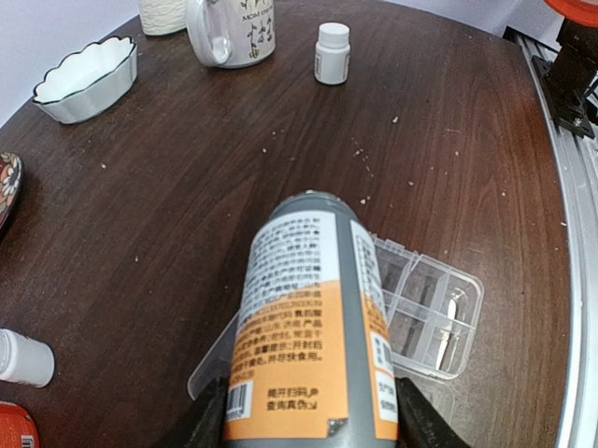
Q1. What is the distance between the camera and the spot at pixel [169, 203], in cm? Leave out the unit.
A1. 22.1

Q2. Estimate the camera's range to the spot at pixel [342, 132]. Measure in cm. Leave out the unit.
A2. 26.0

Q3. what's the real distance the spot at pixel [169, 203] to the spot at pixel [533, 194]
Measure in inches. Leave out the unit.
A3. 12.2

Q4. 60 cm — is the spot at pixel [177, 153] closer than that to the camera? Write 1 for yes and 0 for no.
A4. 1

